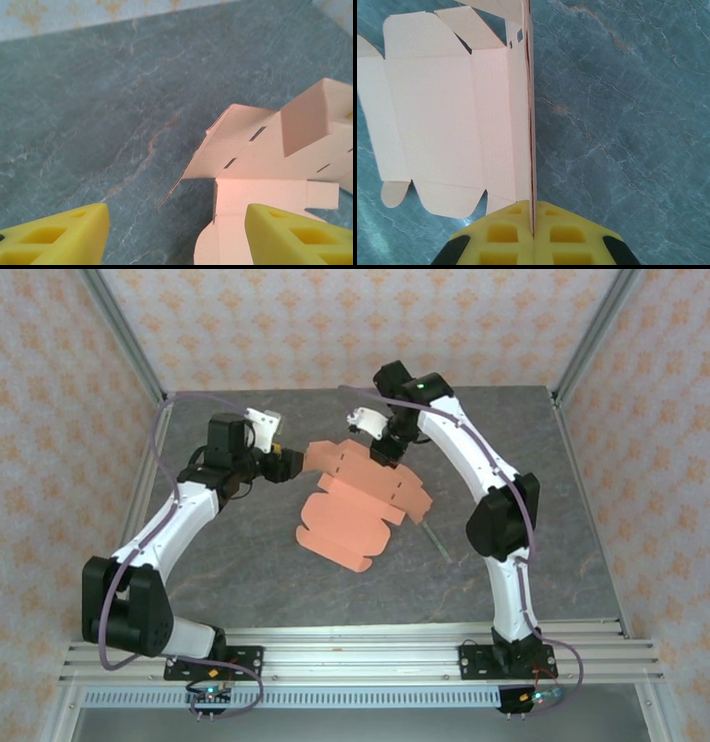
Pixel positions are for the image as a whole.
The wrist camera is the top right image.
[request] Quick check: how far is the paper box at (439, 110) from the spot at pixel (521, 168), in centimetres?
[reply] 10.7 centimetres
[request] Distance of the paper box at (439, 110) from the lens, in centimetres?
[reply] 22.7 centimetres
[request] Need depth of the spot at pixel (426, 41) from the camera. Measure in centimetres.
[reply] 20.5 centimetres
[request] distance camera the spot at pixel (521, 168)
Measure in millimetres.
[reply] 202 millimetres
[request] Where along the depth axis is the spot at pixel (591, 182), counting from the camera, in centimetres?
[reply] 25.8 centimetres
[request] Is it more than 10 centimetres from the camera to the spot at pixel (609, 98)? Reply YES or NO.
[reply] YES
